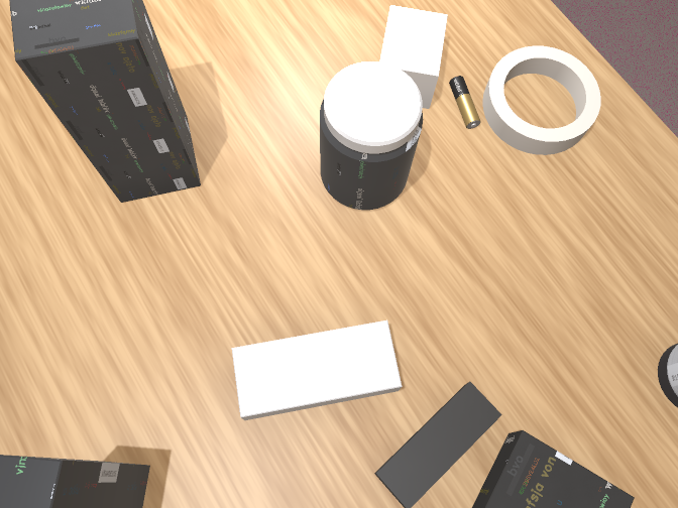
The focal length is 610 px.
Measured point to point, the spot at pixel [119, 506] and the box at [315, 370] are 15.9 centimeters apart.
From the viewpoint of this photo, the spot at pixel [177, 367] is 49.0 centimeters away.
The estimated depth of the box at [315, 370] from the camera is 46.4 centimeters.
